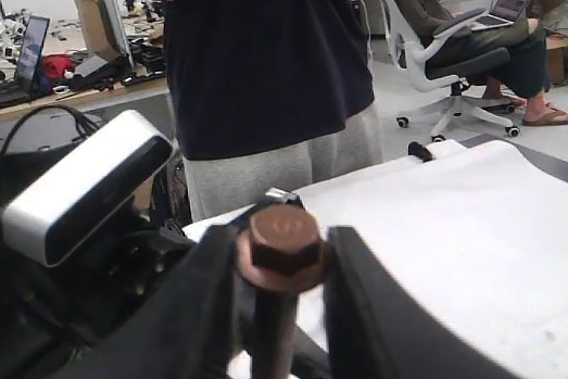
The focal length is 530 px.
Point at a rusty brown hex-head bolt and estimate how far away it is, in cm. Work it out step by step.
Position in the image: (286, 236)
Endpoints: (285, 205), (287, 275)
Span in the image = √((287 − 285)² + (275 − 205)²) = 70 px
Real span ≈ 1.4 cm
Depth = focal length × real span ÷ span in the image = 530 × 1.4 ÷ 70 = 10.6 cm
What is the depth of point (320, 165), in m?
0.873
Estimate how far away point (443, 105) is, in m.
3.200
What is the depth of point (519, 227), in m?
0.645
